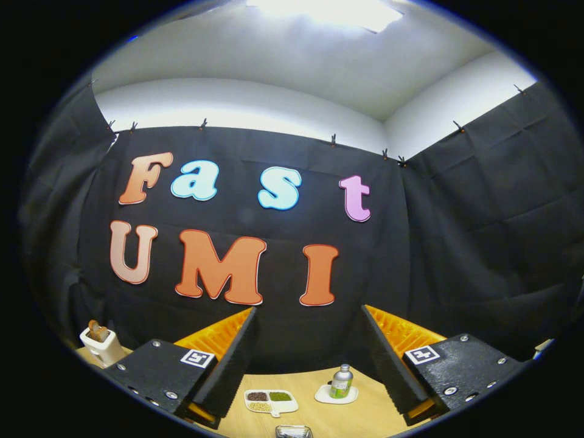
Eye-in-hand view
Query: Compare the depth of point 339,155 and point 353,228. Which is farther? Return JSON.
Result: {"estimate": "point 339,155"}
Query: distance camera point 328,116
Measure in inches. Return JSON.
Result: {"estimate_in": 65.0}
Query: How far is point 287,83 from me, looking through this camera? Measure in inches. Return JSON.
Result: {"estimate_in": 64.2}
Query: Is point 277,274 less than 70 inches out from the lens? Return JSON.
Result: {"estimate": true}
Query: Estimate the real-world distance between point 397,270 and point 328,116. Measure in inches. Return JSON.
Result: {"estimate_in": 64.4}
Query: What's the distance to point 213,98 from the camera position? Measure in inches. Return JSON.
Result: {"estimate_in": 53.0}
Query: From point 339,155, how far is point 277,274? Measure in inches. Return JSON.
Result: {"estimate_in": 32.7}
